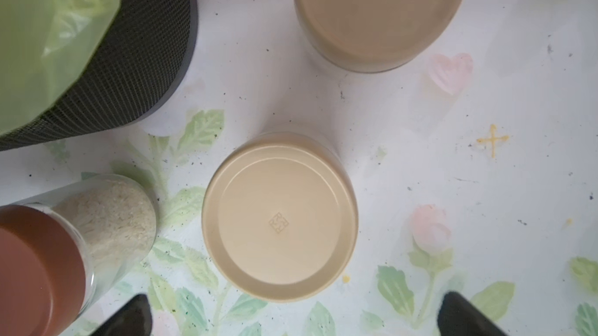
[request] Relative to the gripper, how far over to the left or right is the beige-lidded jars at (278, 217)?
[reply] 1.0 cm left.
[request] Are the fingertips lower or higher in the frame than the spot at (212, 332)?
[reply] Higher.
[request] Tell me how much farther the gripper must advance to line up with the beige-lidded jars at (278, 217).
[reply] 5.8 cm.
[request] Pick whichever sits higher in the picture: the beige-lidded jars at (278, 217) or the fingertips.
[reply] The beige-lidded jars at (278, 217).
